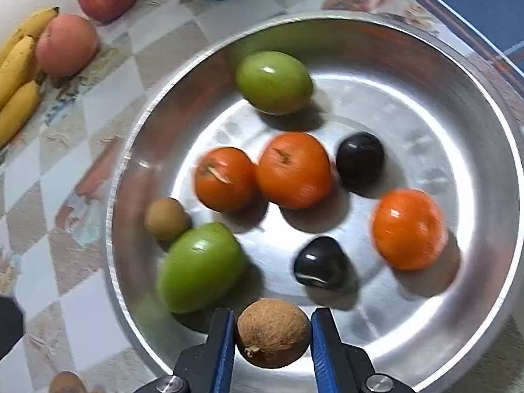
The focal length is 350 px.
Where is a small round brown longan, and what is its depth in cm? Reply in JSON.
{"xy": [275, 329], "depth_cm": 11.1}
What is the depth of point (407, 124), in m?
0.185
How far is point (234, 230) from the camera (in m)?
0.203
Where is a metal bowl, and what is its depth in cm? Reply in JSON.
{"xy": [385, 77], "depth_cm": 19.2}
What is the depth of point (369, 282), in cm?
17.1
